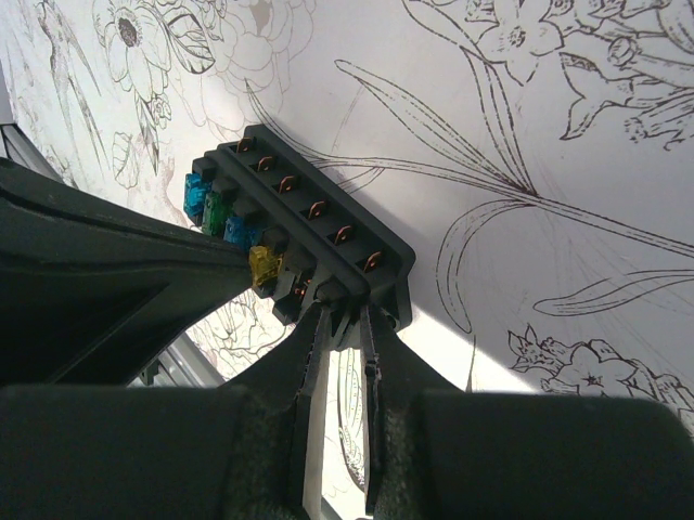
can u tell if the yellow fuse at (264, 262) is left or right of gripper The answer is left.
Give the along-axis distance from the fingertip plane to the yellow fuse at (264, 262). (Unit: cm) Estimated 1.6 centimetres.
